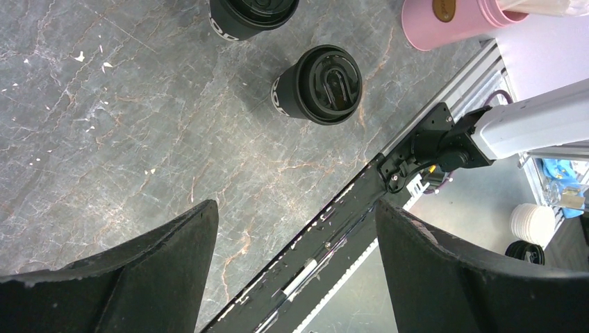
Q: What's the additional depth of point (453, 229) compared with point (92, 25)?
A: 312 mm
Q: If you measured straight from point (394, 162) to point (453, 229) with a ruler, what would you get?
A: 239 mm
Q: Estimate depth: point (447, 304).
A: 77 mm
